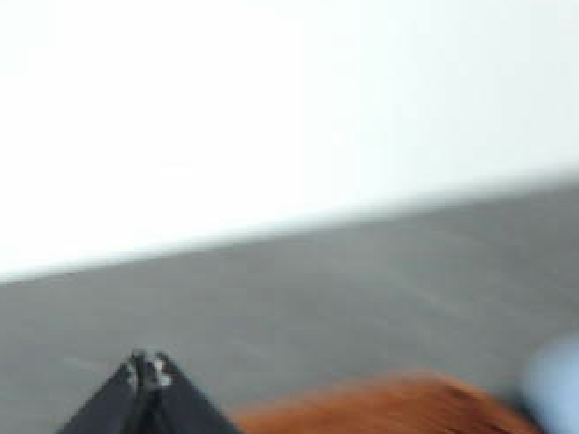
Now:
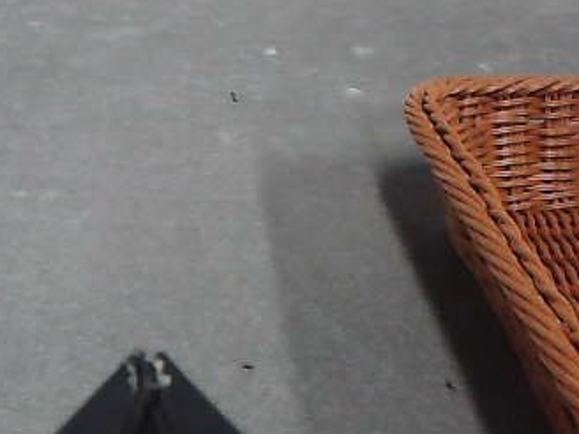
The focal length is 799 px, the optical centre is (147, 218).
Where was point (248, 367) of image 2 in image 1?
out of view
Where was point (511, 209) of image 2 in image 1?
out of view
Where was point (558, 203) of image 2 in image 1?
out of view
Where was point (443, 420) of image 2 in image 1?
out of view
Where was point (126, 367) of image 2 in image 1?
on the gripper
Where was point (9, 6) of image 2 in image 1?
out of view
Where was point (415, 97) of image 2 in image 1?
out of view
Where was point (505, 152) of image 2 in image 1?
out of view
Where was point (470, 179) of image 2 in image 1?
out of view
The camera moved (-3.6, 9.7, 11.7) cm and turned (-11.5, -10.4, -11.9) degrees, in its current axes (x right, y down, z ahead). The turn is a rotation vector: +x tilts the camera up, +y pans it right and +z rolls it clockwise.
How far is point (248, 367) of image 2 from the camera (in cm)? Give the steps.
Same point in image 1: out of view, so can't triangulate
Depth: about 29.7 cm
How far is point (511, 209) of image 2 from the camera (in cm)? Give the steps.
Same point in image 1: out of view, so can't triangulate
Depth: about 36.8 cm
